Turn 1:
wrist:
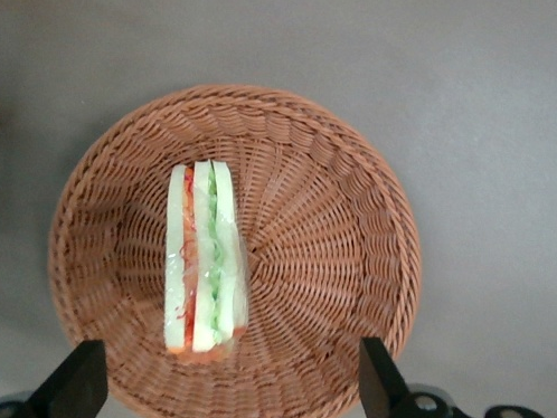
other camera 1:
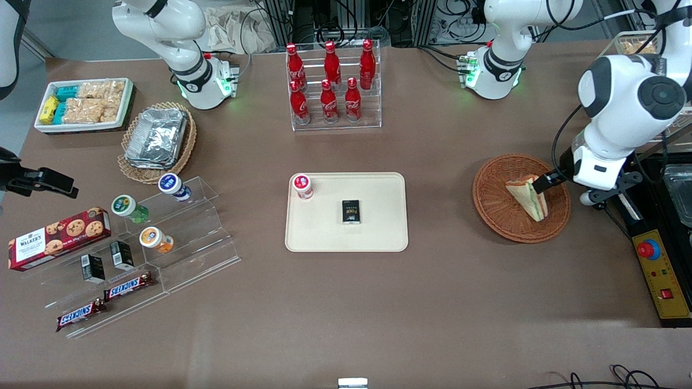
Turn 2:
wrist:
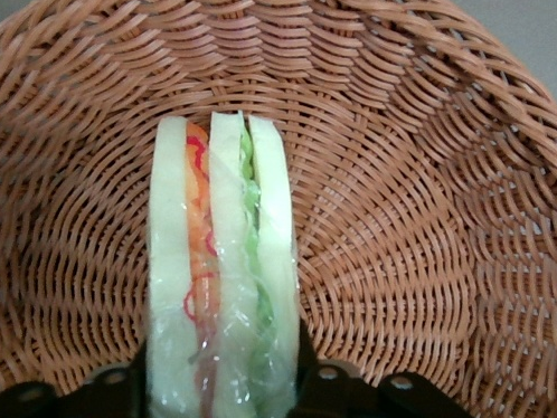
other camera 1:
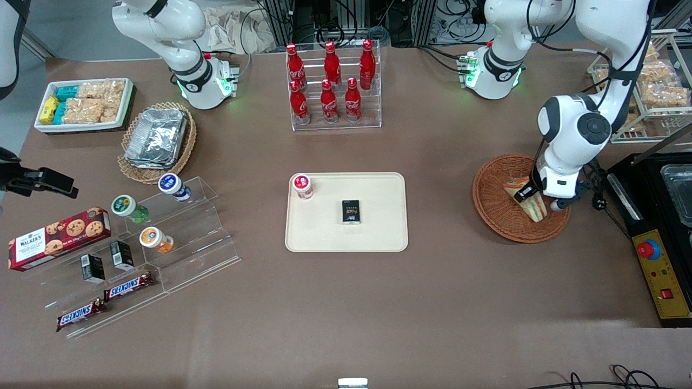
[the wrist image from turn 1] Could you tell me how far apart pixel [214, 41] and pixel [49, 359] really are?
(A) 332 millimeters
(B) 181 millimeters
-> (A)
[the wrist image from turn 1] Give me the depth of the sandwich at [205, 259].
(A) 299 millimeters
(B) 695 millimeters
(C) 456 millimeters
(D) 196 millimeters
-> (A)
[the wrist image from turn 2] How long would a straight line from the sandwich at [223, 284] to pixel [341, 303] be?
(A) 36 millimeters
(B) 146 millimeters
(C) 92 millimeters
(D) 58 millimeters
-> (C)
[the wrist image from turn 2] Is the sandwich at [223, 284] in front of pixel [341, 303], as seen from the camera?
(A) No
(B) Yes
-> (B)
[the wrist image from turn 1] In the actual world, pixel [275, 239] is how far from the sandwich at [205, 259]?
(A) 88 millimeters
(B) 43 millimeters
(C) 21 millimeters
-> (A)
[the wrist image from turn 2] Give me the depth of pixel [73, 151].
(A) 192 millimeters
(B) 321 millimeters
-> (A)
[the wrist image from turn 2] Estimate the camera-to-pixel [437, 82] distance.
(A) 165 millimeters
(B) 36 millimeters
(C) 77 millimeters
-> (A)
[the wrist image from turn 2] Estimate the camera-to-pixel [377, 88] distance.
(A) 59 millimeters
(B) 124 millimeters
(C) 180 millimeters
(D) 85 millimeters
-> (C)
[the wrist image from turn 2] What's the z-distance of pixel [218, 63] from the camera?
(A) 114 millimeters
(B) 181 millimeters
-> (B)
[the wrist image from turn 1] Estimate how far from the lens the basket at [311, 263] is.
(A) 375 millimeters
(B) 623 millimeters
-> (A)
